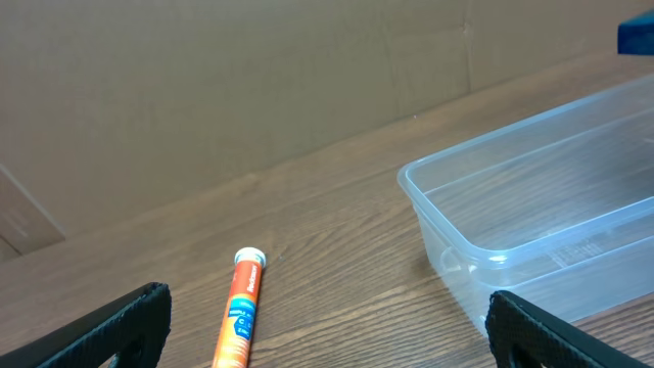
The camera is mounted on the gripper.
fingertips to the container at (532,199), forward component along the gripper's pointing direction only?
23.6 cm
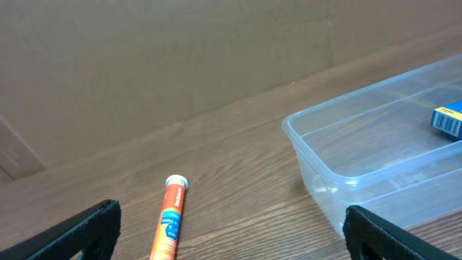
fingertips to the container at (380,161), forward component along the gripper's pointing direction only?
19.3 cm
